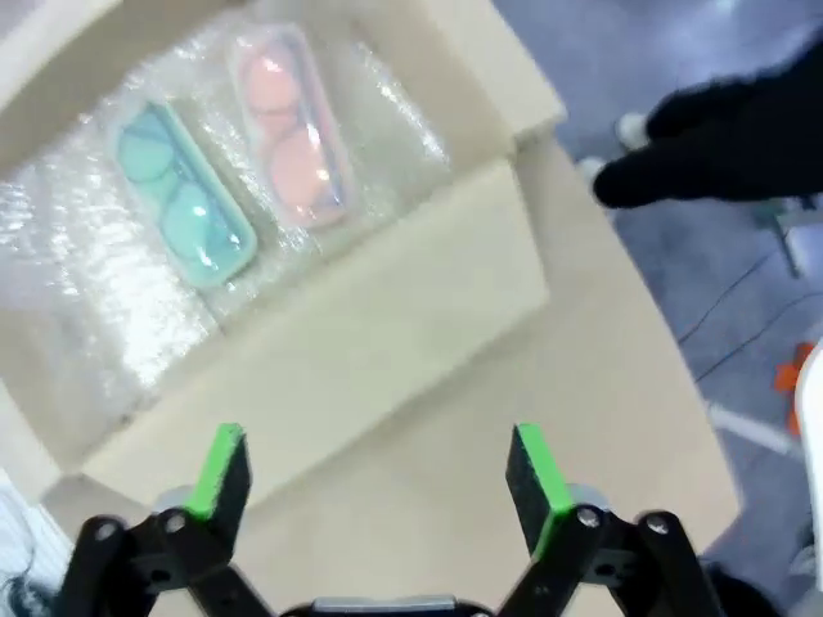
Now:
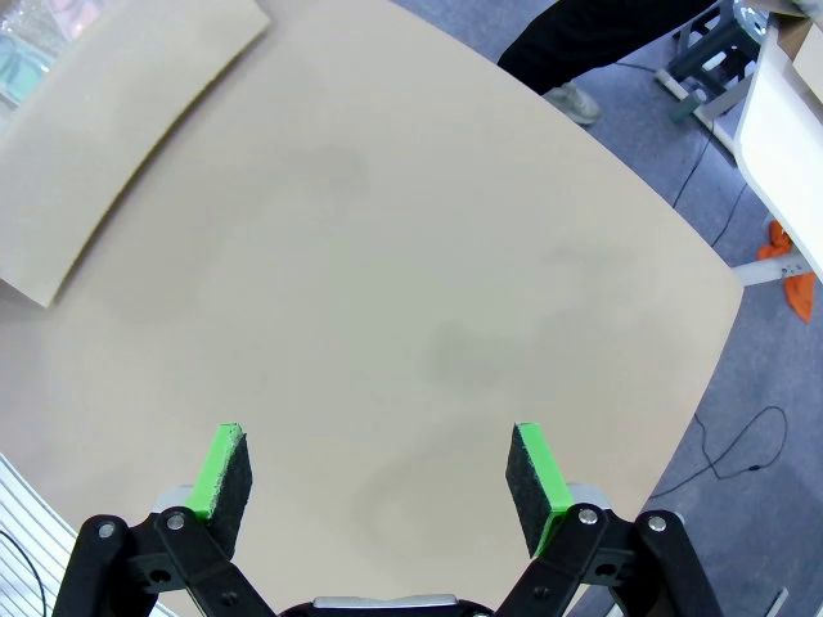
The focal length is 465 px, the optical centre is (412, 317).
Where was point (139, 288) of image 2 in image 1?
hidden
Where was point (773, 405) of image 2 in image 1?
hidden
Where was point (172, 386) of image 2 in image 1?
hidden
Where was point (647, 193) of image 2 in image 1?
[699, 425]
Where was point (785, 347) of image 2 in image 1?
[763, 463]
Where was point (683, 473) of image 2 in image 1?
hidden
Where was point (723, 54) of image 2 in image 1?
out of view
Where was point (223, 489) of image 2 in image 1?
on the gripper
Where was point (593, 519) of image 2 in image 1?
on the gripper
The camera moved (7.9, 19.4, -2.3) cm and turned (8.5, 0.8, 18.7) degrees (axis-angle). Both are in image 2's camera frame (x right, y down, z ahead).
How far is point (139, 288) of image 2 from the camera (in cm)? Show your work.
In image 1: hidden, so can't triangulate
Depth by eye ≈ 34.3 cm
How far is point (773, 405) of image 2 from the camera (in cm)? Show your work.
In image 1: hidden, so can't triangulate
Depth by eye ≈ 139.0 cm
